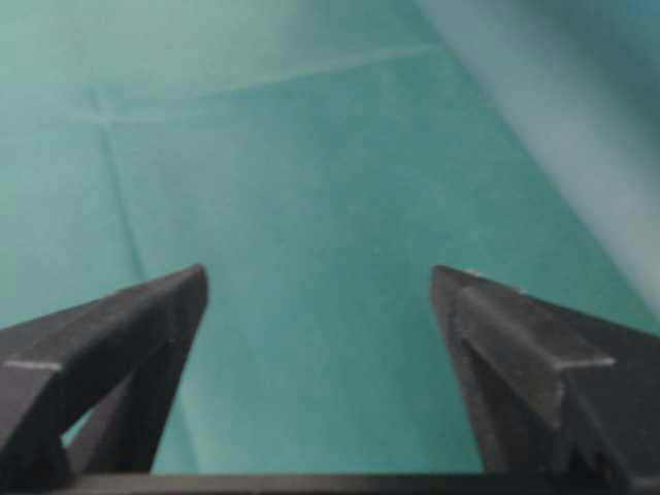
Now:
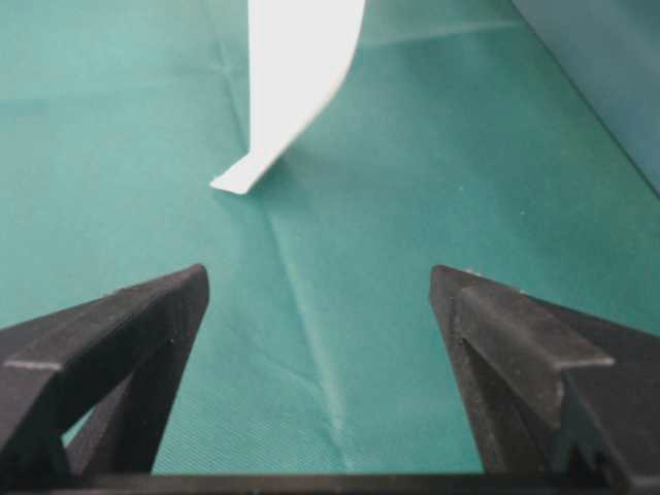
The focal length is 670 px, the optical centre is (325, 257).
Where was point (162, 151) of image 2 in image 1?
[24, 227]
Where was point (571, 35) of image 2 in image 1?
[496, 60]
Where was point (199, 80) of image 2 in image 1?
[72, 136]
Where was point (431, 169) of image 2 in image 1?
[343, 228]
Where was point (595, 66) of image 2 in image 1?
[523, 94]
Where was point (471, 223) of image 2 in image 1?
[390, 292]
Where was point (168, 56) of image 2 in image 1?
[36, 108]
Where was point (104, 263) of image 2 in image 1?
out of view
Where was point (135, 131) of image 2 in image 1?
out of view
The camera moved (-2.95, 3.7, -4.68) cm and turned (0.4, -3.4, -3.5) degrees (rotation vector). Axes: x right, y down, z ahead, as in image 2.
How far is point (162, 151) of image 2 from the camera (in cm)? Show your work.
Match in image 1: (24, 227)
Lens distortion: small
Corrected for the turn = (24, 227) rotated by (-0.4, 3.4, 3.5) degrees = (73, 216)
Disparity in x = 73 - 162 = -89 px
Pixels from centre = 73 - 325 = -252 px
Depth = (focal length * move right - pixels from centre * move ahead) / disparity = (670 * (-2.95) - (-252) * (-4.68)) / (-89) = (-1976.5 - 1179.36) / (-89) = -3155.86 / (-89) = 35.5 cm
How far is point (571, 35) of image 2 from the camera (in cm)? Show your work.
Match in image 1: (496, 60)
Lens distortion: small
Corrected for the turn = (496, 60) rotated by (-0.4, 3.4, 3.5) degrees = (550, 74)
Disparity in y = 74 - 35 = 39 px
Pixels from centre = 74 - 257 = -183 px
Depth = (focal length * move down - pixels from centre * move ahead) / disparity = (670 * 3.7 - (-183) * (-4.68)) / 39 = (2479 - 856.44) / 39 = 1622.56 / 39 = 41.6 cm
